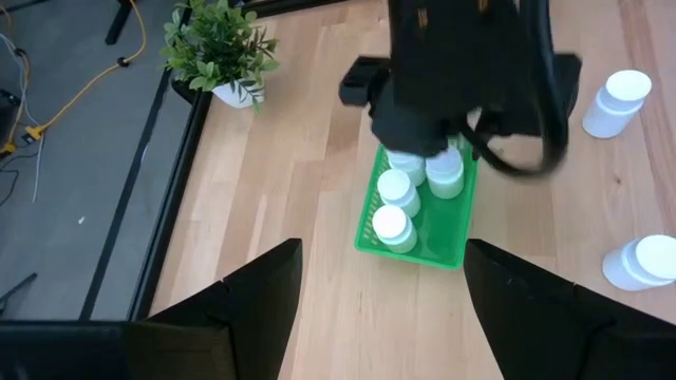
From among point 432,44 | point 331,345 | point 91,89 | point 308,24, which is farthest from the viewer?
point 91,89

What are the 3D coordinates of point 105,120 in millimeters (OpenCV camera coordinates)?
(-1650, -507, 2366)

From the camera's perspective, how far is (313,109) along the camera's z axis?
541 millimetres

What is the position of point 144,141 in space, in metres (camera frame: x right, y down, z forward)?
(-1.241, -0.324, 2.141)

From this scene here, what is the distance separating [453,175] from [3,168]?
3.458 metres

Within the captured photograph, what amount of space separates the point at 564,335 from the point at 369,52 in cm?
54.7

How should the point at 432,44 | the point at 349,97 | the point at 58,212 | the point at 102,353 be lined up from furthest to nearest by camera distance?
the point at 58,212 > the point at 349,97 > the point at 432,44 > the point at 102,353

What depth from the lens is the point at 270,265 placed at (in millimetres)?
84

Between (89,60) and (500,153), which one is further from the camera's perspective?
(89,60)

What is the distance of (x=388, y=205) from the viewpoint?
1.200 ft

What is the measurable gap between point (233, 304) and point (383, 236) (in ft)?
0.972

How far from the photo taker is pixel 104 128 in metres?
2.338

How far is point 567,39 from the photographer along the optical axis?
44.4cm

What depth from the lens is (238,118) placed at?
58.7 centimetres

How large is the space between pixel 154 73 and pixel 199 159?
2.242m

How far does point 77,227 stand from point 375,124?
242.0 cm

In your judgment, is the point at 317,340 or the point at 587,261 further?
the point at 317,340

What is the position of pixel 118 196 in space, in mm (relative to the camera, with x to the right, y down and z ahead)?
(-1325, 21, 2022)

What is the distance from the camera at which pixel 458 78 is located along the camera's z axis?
0.168 m

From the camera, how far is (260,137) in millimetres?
555

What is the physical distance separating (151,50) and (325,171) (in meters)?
2.653

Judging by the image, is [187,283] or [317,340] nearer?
[317,340]

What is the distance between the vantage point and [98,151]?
7.400 ft
